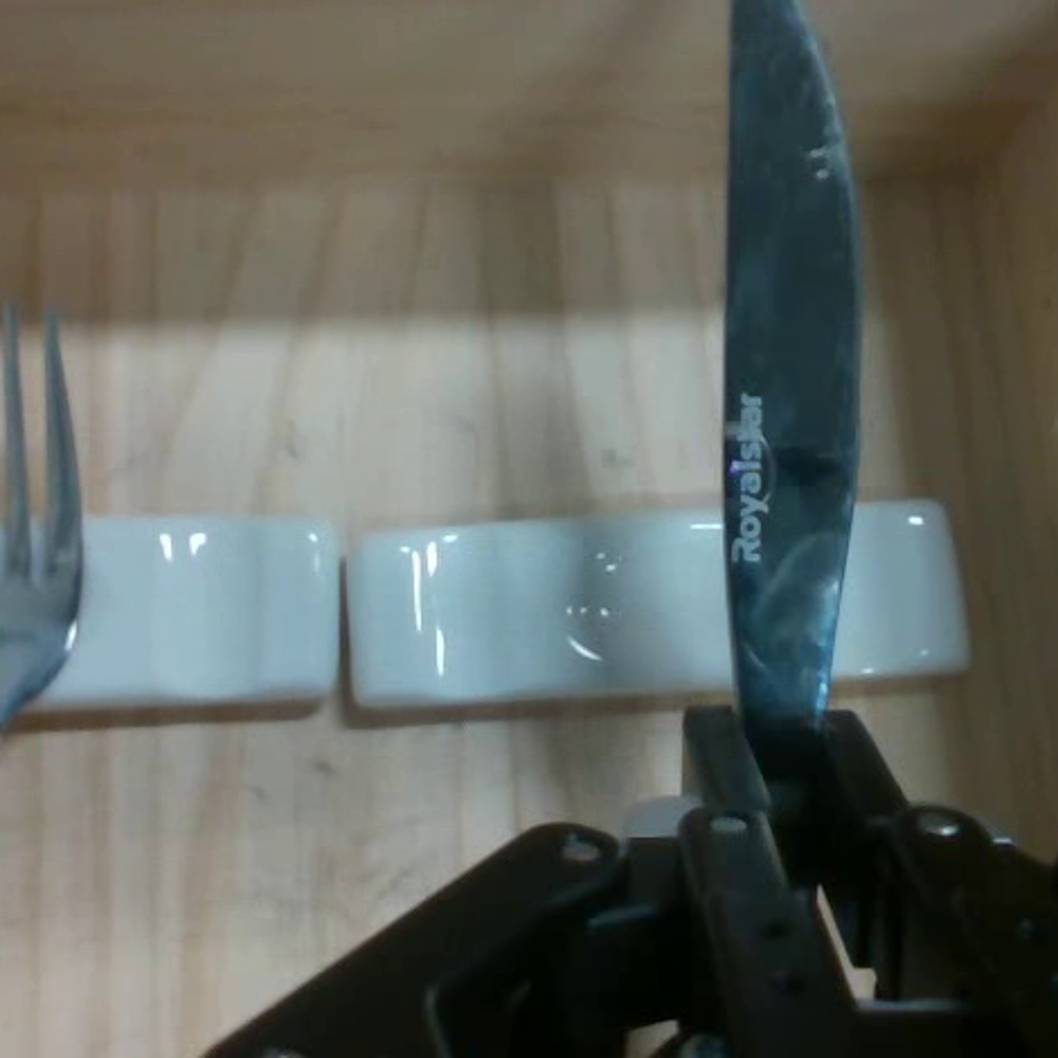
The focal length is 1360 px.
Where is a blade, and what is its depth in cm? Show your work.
Pixel: (795, 332)
Opposite edges: (725, 379), (856, 379)
Apparent span = 856 − 725 = 131 px
True span ≈ 1.6 cm
Depth = focal length × true span ÷ apparent span = 1360 × 1.6 ÷ 131 = 16.6 cm
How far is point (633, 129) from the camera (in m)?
0.265
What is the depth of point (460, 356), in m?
0.272
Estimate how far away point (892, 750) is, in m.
0.259
